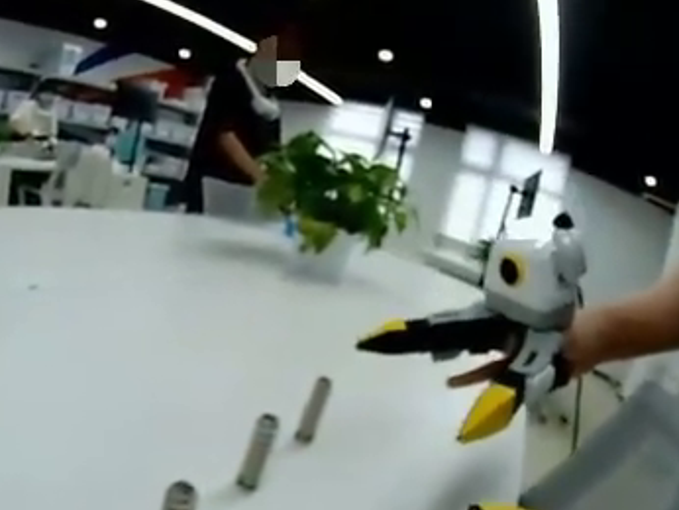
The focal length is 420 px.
the plant at <336, 193> depth from viewpoint (cm) = 93
distance from camera to the springs at <258, 448> (cm) = 23
Distance (the springs at <258, 448>, the plant at <336, 193>) (cm) = 75
the spot at <252, 246>/the spot at <77, 89> closer to camera = spot at <252, 246>
the spot at <562, 175> camera distance (cm) = 420
more remote of the spot at <40, 334> and the spot at <67, 246> = spot at <67, 246>
the spot at <97, 332> compared to the spot at <4, 361>, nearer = spot at <4, 361>
spatial distance the spot at <67, 246> to the spot at <252, 246> (cm) = 56
